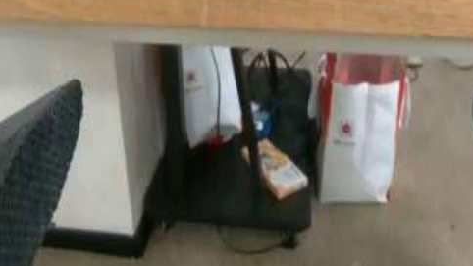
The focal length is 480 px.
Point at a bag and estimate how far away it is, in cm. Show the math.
Position in the image: (363, 88)
Opposite edges: (321, 128), (398, 128)
Size in the image = 398 − 321 = 77 px
Actual size ≈ 19.9 cm
Depth = focal length × actual size / size in the image = 480 × 19.9 / 77 = 124.1 cm
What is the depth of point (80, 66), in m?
1.032
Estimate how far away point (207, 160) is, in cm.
133.3
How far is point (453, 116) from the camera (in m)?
1.572
